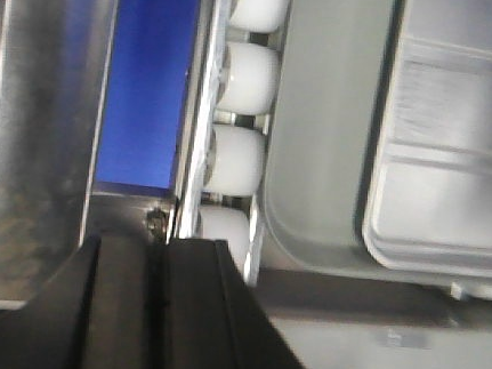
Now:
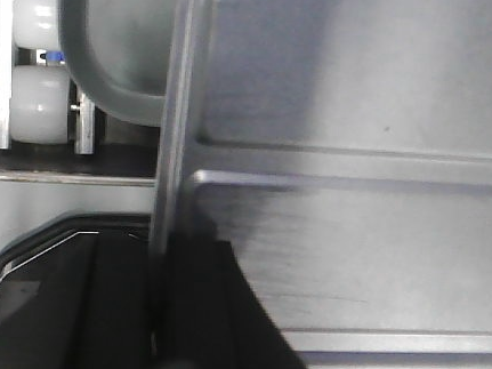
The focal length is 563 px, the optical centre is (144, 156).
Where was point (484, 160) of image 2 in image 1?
[478, 83]
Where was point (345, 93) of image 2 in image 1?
[413, 41]
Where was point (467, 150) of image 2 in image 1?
[470, 77]
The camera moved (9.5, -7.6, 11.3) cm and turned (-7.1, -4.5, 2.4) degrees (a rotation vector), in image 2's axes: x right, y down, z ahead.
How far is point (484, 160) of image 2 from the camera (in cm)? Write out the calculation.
In image 1: (478, 83)
Lens distortion: small
With the camera's turn undone = (478, 83) rotated by (7.1, 4.5, -2.4) degrees = (546, -12)
Shift in y = -12 - 160 = -172 px
Pixels from centre = -12 - 156 = -168 px
Depth = (focal length * move down - pixels from centre * move ahead) / shift = (563 * (-7.6) - (-168) * 11.3) / (-172) = (-4278.8 - (-1898.4)) / (-172) = -2380.4 / (-172) = 13.8 cm
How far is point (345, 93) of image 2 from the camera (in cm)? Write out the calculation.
In image 1: (413, 41)
Lens distortion: small
With the camera's turn undone = (413, 41) rotated by (7.1, 4.5, -2.4) degrees = (474, -54)
Shift in y = -54 - 93 = -147 px
Pixels from centre = -54 - 156 = -210 px
Depth = (focal length * move down - pixels from centre * move ahead) / shift = (563 * (-7.6) - (-210) * 11.3) / (-147) = (-4278.8 - (-2373)) / (-147) = -1905.8 / (-147) = 13.0 cm
